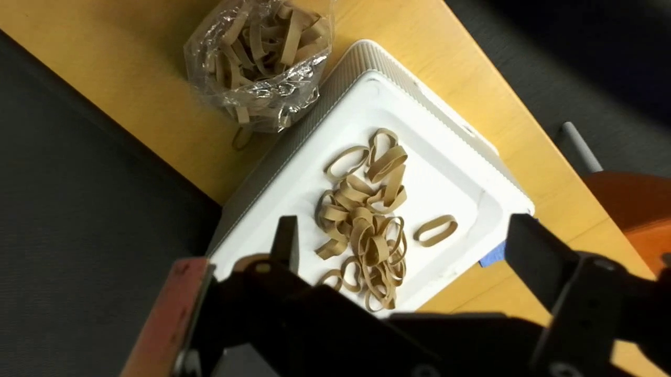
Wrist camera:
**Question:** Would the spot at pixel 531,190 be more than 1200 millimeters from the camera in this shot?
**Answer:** nope

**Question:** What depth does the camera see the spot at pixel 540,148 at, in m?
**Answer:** 0.582

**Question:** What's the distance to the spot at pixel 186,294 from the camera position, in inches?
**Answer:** 4.0

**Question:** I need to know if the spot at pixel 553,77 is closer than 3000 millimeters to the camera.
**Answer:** yep

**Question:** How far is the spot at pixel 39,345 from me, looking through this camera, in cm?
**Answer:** 41.0

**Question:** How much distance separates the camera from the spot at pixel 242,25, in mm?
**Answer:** 397

